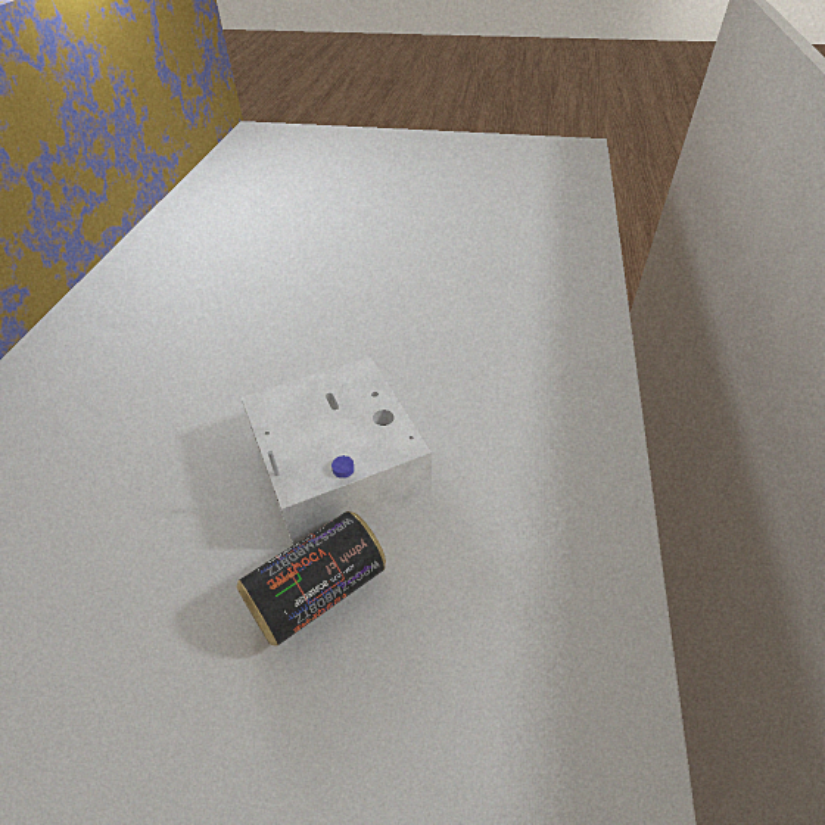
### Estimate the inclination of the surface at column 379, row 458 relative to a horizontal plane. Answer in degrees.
0

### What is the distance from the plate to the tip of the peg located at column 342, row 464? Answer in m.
0.008

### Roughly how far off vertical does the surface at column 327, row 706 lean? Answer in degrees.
90

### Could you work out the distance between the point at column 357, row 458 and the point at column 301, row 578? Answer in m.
0.127

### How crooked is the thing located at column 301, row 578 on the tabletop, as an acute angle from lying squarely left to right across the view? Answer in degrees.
38

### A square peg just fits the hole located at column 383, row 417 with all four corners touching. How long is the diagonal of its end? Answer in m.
0.023

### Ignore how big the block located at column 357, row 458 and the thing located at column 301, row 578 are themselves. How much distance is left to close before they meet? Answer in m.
0.007

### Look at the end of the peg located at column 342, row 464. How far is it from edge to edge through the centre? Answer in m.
0.021

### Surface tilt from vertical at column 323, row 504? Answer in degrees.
0

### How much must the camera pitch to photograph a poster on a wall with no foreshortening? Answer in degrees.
47

